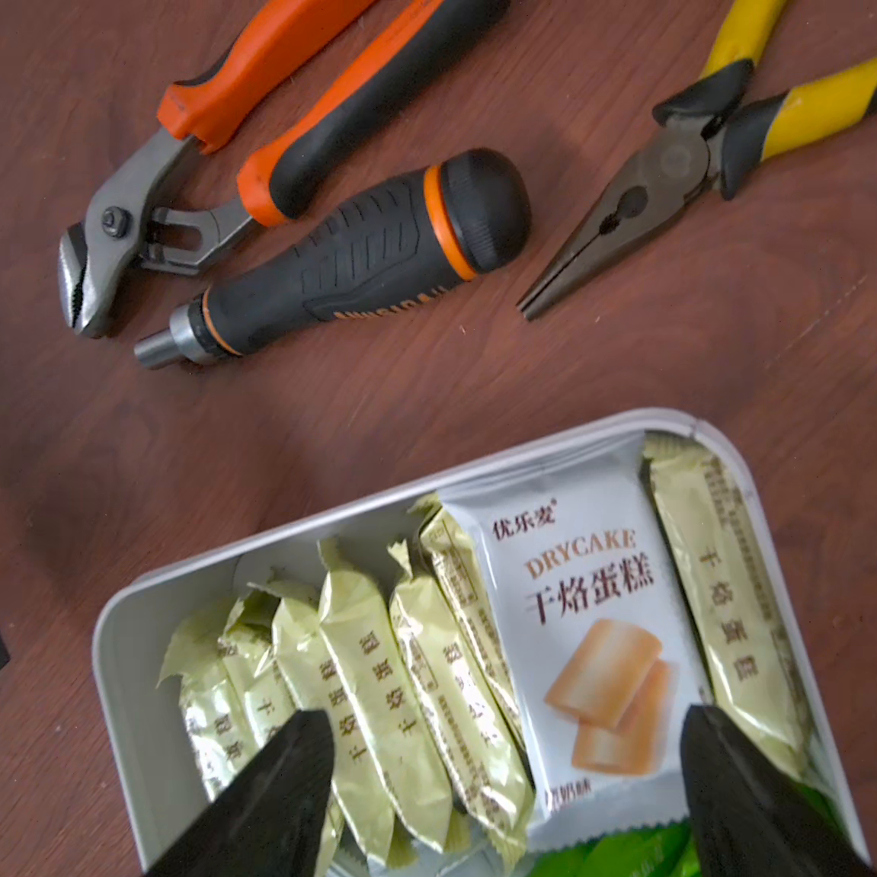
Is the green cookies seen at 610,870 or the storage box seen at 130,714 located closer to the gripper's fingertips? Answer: The green cookies
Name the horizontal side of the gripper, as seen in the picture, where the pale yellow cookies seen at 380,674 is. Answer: Left
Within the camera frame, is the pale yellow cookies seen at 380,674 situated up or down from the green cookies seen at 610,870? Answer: Up
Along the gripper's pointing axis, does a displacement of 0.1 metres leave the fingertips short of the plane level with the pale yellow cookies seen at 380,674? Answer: No
